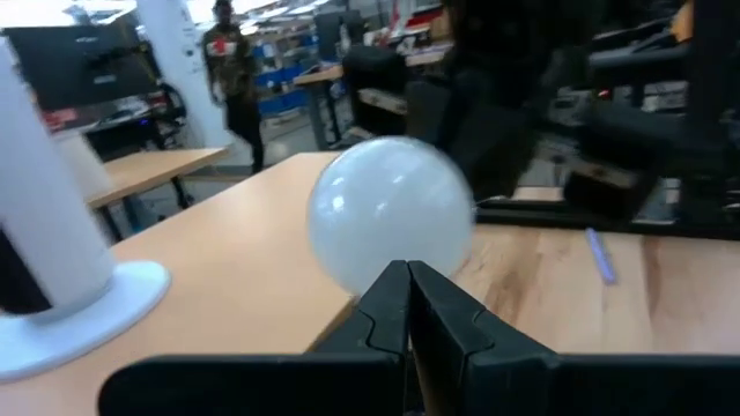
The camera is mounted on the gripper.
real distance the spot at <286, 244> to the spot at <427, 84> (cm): 59.5
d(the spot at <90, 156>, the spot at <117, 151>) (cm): 104.6
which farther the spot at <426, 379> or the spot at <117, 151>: spot at <117, 151>
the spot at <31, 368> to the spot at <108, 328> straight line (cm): 9.5
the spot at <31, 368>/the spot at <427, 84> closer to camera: spot at <427, 84>
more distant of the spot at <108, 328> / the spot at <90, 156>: spot at <90, 156>
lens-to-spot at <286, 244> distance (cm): 75.5
